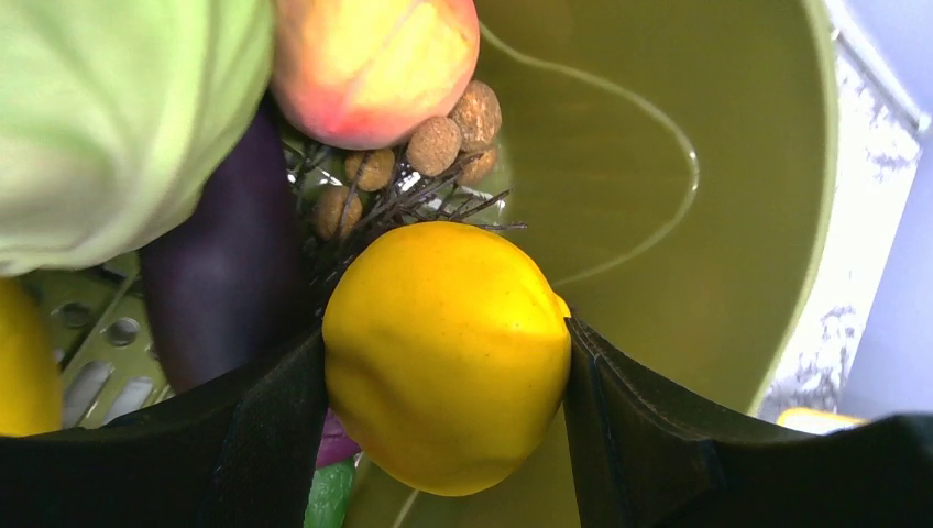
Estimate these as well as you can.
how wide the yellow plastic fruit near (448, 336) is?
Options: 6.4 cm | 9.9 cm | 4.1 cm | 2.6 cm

6.4 cm

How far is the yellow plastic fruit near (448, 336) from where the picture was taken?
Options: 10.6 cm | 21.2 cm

10.6 cm

